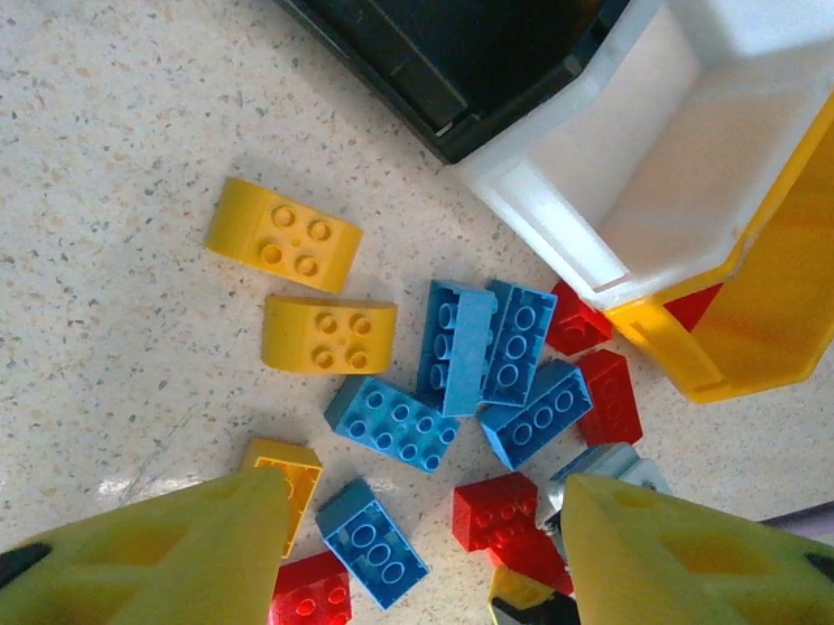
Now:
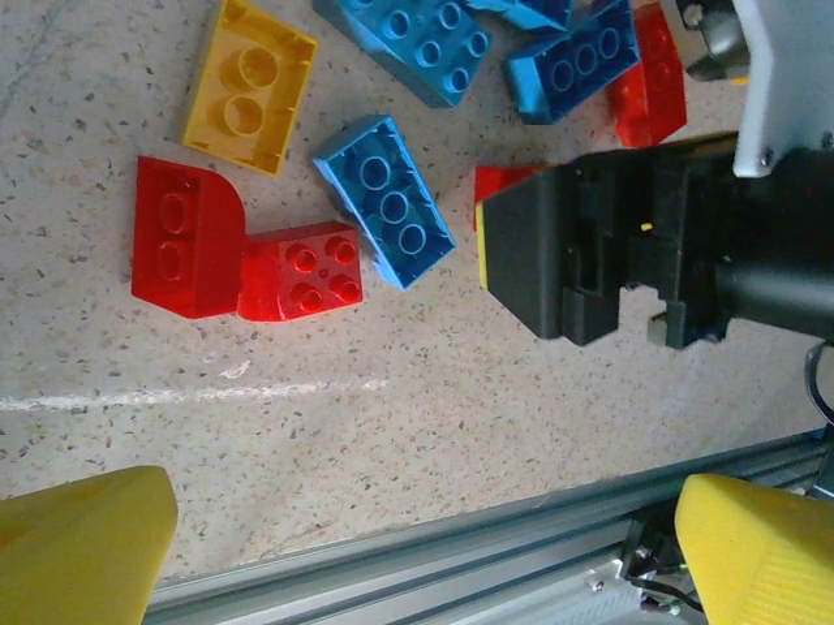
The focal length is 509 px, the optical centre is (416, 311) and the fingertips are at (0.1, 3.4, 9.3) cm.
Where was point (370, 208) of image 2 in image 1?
[359, 558]
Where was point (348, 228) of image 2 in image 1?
[341, 572]
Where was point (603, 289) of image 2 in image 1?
out of view
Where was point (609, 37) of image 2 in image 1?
[564, 397]
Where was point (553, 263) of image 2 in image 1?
out of view
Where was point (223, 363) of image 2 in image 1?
out of view
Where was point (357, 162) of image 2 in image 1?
[349, 533]
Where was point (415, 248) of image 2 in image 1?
[395, 578]
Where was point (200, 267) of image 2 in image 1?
out of view
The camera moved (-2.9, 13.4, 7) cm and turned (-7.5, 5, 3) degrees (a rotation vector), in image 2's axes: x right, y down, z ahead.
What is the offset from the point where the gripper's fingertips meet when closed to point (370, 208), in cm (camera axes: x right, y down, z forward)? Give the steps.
In image 1: (359, 558)
Lens distortion: small
With the camera's turn undone = (359, 558) rotated by (7.5, -5, -3) degrees = (329, 486)
Shift in y = 486 − 208 = 278 px
Pixels from centre = 486 − 311 = 175 px
Depth = (focal length × move down − pixels from centre × move ahead) / shift = (509 × 13.4 − 175 × 7) / 278 = (6820.6 − 1225) / 278 = 5595.6 / 278 = 20.1 cm
Right of the camera = (x − centre x) × depth / focal length = (370 − 416) × 20.1 / 509 = -1.8 cm
Down from the camera = (y − centre y) × depth / focal length = (208 − 311) × 20.1 / 509 = -4.1 cm
From the fingertips = (right, down, depth) − fingertips = (-1.8, -4.1, 20.1) − (0.1, 3.4, 9.3) = (-1.9, -7.5, 10.8) cm
Between the fingers? no
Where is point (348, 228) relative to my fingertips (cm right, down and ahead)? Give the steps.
In image 1: (341, 572)
Lens distortion: small
With the camera's turn undone = (341, 572) rotated by (7.5, -5, -3) degrees = (312, 500)
Shift in y = 500 − 228 = 272 px
Pixels from centre = 500 − 311 = 189 px
Depth = (focal length × move down − pixels from centre × move ahead) / shift = (509 × 13.4 − 189 × 7) / 272 = (6820.6 − 1323) / 272 = 5497.6 / 272 = 20.2 cm
Right of the camera = (x − centre x) × depth / focal length = (348 − 416) × 20.2 / 509 = -2.7 cm
Down from the camera = (y − centre y) × depth / focal length = (228 − 311) × 20.2 / 509 = -3.3 cm
From the fingertips = (right, down, depth) − fingertips = (-2.7, -3.3, 20.2) − (0.1, 3.4, 9.3) = (-2.8, -6.7, 10.9) cm
Between the fingers? no
